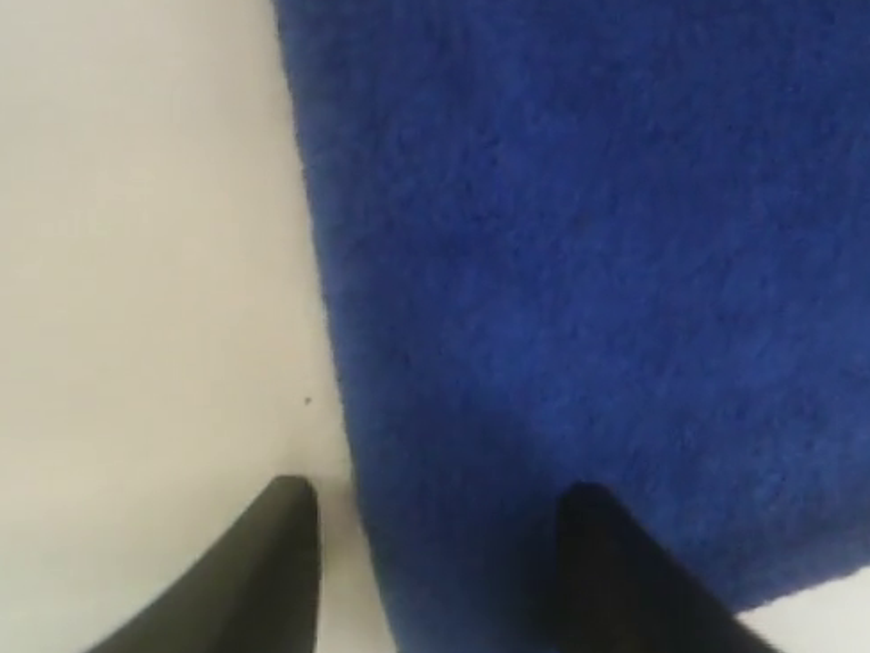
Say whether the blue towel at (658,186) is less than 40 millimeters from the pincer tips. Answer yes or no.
No
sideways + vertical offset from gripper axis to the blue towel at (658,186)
32 millimeters right / 45 millimeters up
